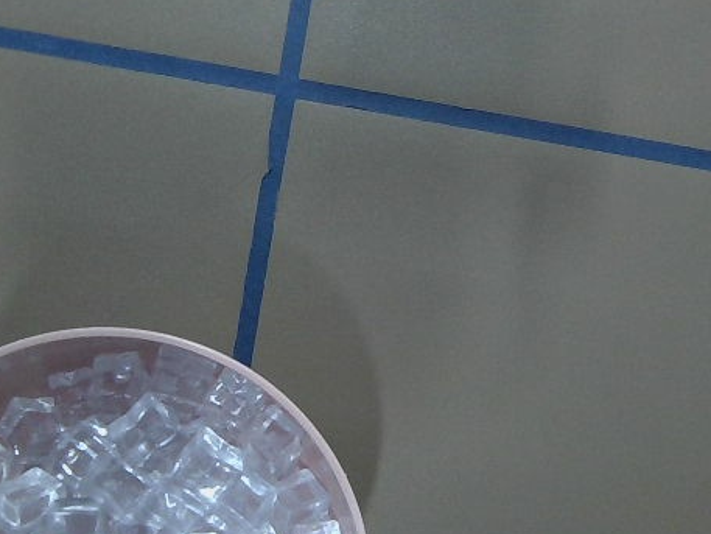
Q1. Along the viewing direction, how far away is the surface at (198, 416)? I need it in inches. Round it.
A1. The depth is 12 inches.

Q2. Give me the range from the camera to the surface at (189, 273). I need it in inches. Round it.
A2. Roughly 14 inches from the viewpoint.

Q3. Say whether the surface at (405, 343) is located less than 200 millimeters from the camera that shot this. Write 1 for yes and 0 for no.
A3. 0

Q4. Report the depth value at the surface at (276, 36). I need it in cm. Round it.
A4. I'd estimate 37 centimeters.

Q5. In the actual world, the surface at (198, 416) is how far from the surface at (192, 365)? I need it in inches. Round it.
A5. They're about 1 inch apart.

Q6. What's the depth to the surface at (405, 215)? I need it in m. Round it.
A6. Estimated at 0.37 meters.

